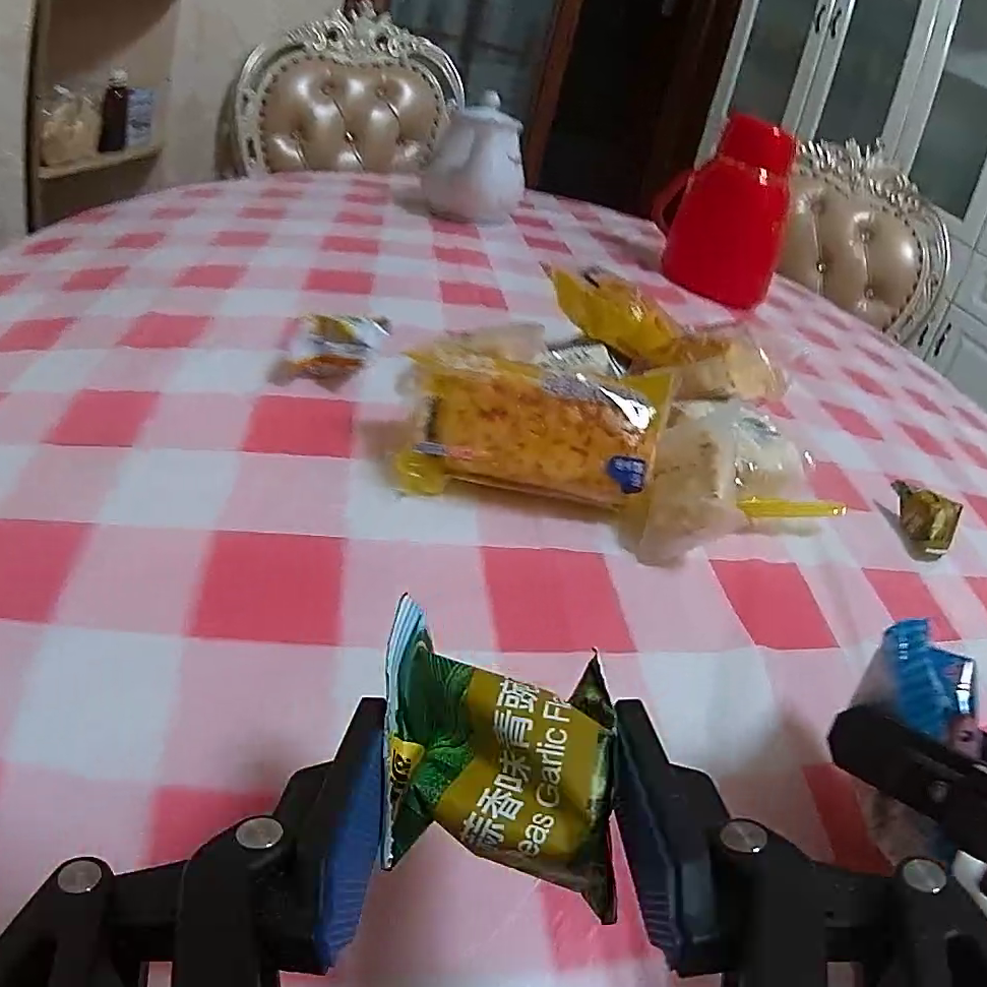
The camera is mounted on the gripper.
If the red plastic thermos jug at (725, 234) were pushed toward the left edge of the photo, would it get horizontally farther from the white ceramic teapot at (477, 175)? -> no
Suppose the photo fades out column by column, beginning on the right. Is the red plastic thermos jug at (725, 234) gone before the middle of the picture? -> yes
If this were one lens of a stereo pair, which would show the larger disparity between left and right images: the yellow packet at (578, 436) or the white ceramic teapot at (477, 175)? -> the yellow packet
